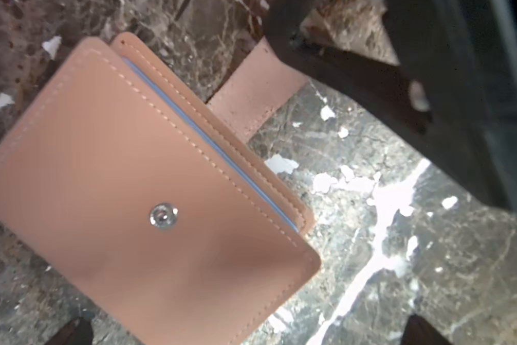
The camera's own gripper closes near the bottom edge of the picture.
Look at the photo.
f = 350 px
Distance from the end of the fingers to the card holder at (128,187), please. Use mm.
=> approximately 55mm
